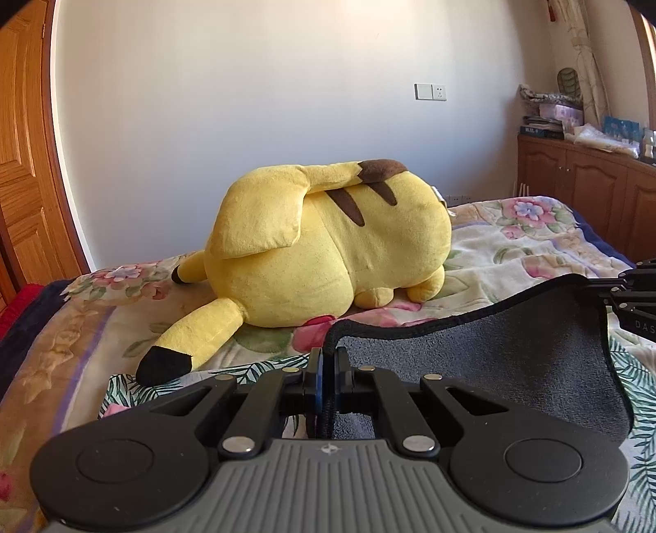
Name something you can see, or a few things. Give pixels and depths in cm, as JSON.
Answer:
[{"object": "wooden cabinet", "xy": [586, 193], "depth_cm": 100.7}, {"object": "dark grey towel", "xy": [513, 365], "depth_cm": 19.5}, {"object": "floral bedspread", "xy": [513, 246], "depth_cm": 60.4}, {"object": "large yellow plush toy", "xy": [328, 254], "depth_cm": 41.5}]

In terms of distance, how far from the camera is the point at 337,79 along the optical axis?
3.826ft

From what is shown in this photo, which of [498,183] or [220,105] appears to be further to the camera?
[498,183]

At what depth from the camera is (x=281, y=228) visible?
0.37 m

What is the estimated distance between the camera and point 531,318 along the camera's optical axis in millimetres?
212

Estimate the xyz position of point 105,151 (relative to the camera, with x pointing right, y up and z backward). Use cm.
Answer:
(-112.1, 65.8, -109.2)

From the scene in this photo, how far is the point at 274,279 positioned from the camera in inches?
15.36

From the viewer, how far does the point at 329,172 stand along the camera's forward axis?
1.351 ft

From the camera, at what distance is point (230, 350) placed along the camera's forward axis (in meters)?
0.39

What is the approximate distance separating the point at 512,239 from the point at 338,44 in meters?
1.16

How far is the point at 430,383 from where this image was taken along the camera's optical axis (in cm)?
8.9

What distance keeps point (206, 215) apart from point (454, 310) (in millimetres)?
1278

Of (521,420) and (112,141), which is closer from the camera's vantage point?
(521,420)

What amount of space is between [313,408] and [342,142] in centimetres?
140.6

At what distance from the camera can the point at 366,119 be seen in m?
1.28

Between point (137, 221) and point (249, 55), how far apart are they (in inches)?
38.30

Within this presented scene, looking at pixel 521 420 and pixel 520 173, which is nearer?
pixel 521 420

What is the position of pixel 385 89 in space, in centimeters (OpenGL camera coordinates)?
(25.4, 91.8, -121.1)
